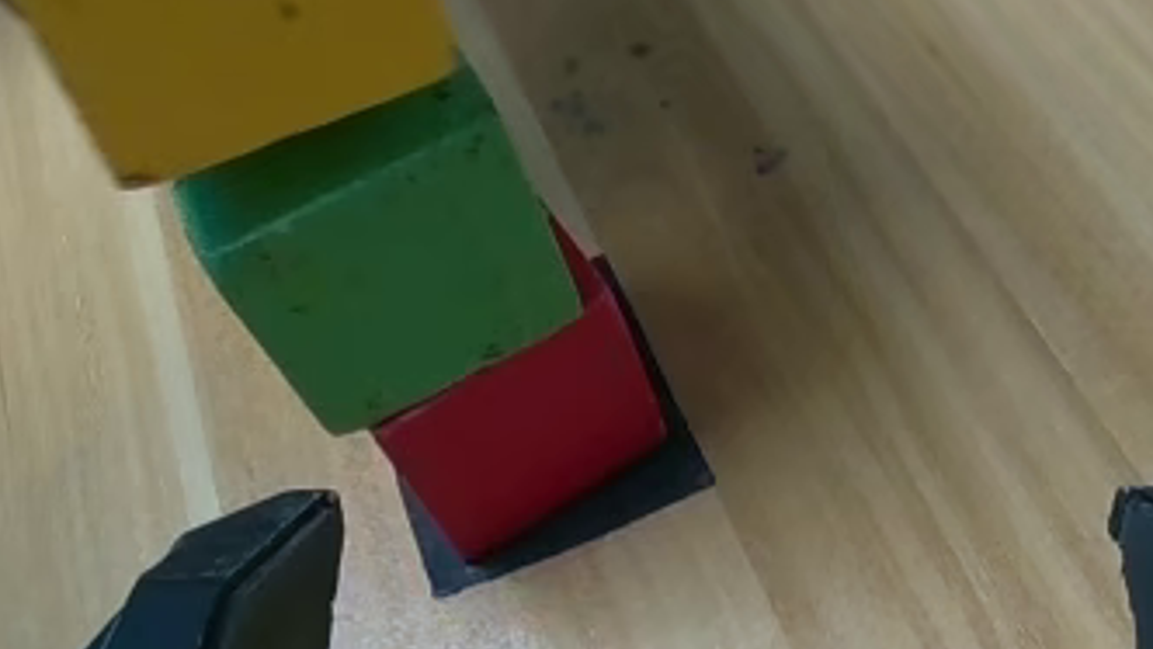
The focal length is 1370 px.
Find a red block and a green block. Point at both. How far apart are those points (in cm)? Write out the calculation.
Red block: at (560, 414), depth ≈ 21.3 cm
Green block: at (383, 251), depth ≈ 17.7 cm
Difference across the image ≈ 2.9 cm
Depth difference = 21.3 - 17.7 = 3.6 cm
Total distance = √(difference across the image² + depth difference²) = √(2.9² + 3.6²) = 4.6 cm
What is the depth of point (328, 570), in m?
0.122
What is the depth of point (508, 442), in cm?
21.3
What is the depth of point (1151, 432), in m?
0.209
